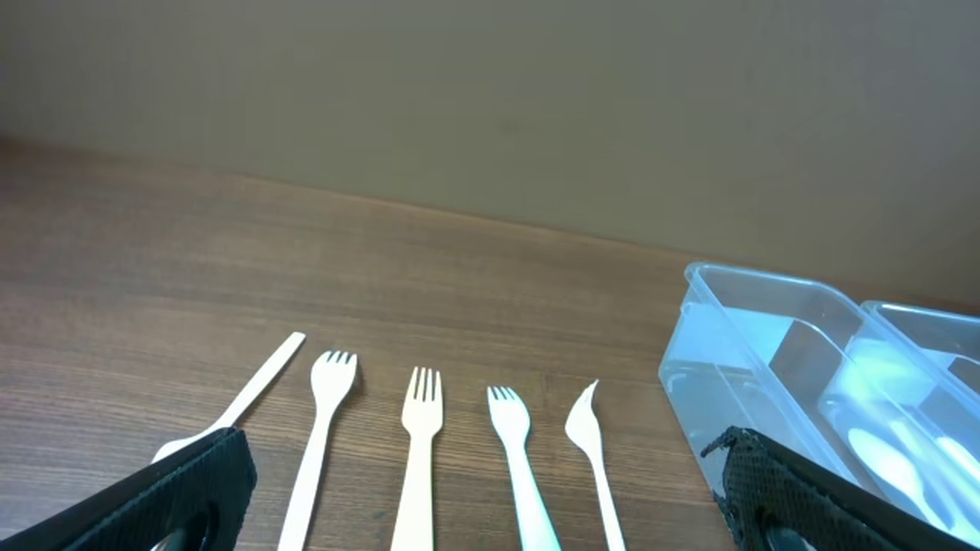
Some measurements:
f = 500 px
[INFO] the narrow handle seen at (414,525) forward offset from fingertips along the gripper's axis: 10.4 cm.
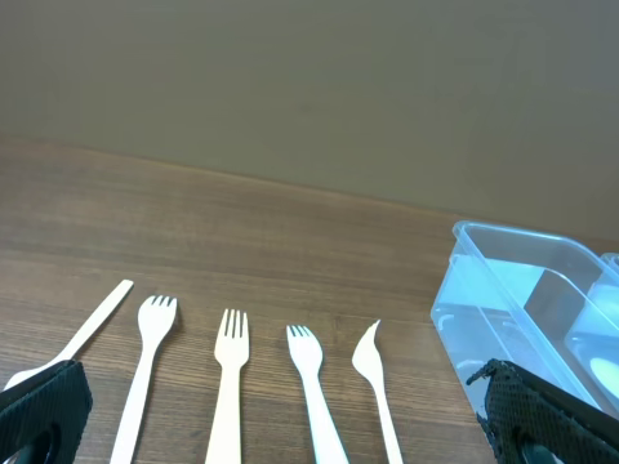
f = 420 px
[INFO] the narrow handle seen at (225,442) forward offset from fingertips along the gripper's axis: 10.4 cm.
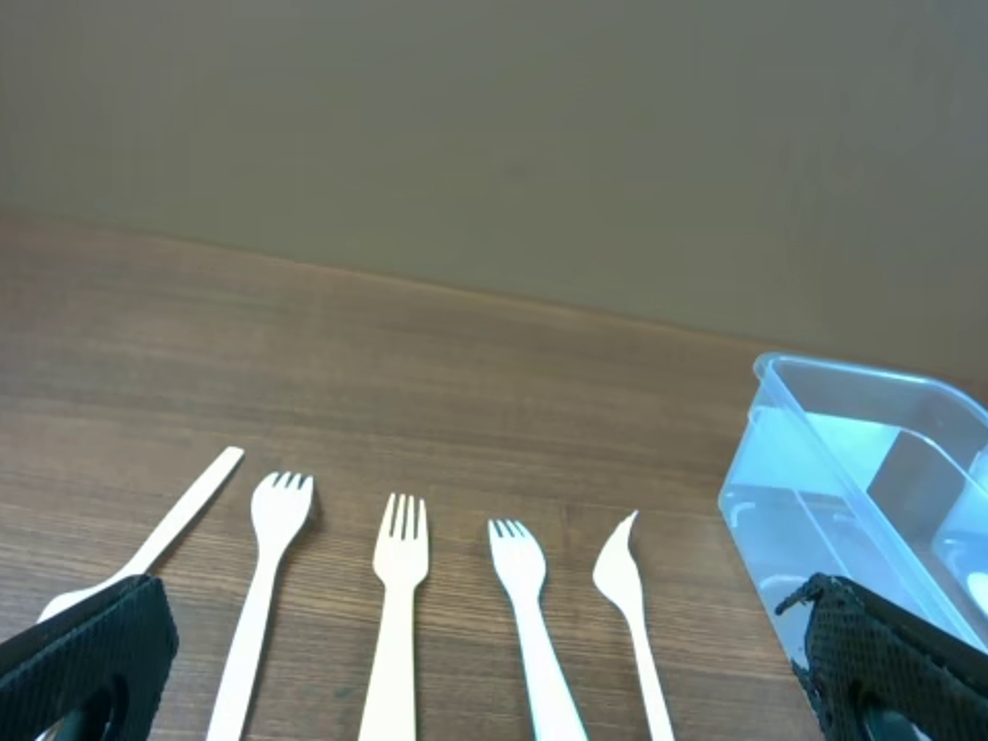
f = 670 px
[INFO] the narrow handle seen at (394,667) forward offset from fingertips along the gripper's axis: 12.0 cm.
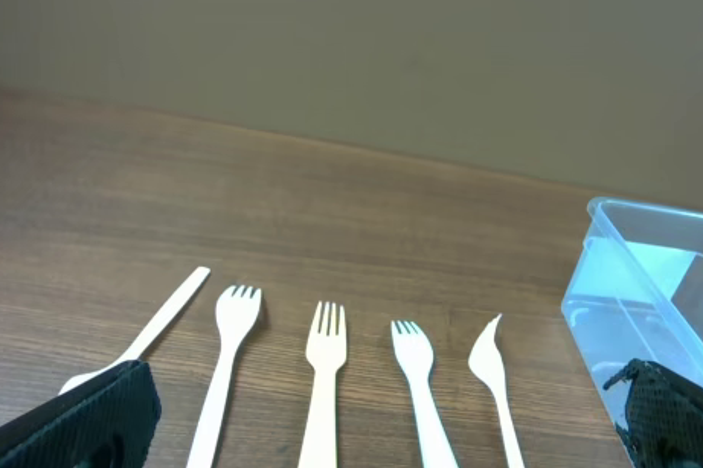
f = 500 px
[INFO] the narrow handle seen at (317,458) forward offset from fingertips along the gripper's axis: 10.4 cm.
